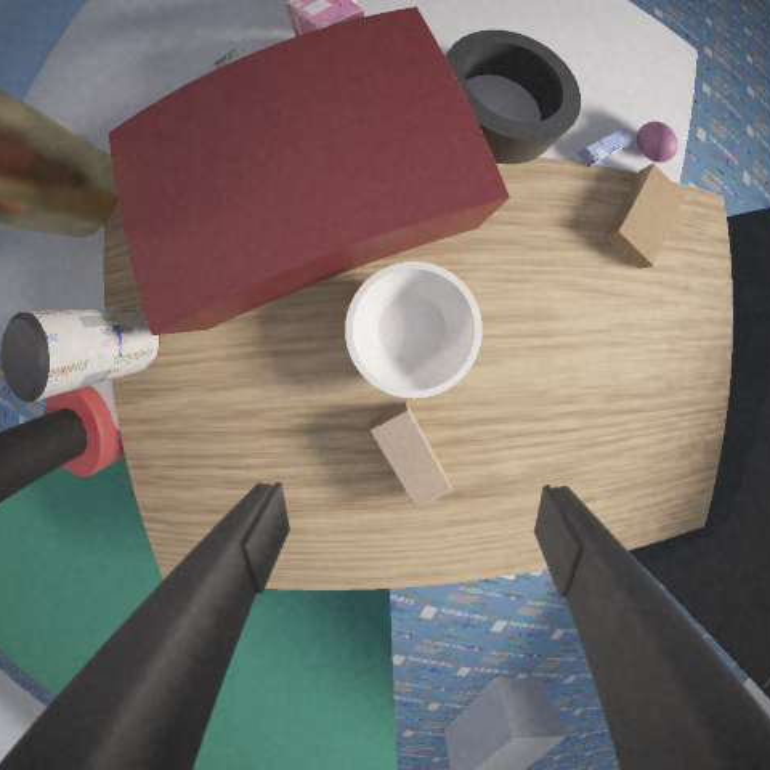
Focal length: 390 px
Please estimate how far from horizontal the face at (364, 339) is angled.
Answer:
about 58 deg
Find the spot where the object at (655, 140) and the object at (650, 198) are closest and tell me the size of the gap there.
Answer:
about 9mm
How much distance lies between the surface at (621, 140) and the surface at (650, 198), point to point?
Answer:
about 57mm
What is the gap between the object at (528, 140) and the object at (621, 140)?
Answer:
about 24mm
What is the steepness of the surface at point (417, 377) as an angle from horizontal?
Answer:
about 57 deg
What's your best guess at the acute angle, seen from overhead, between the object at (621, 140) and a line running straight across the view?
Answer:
about 36 deg
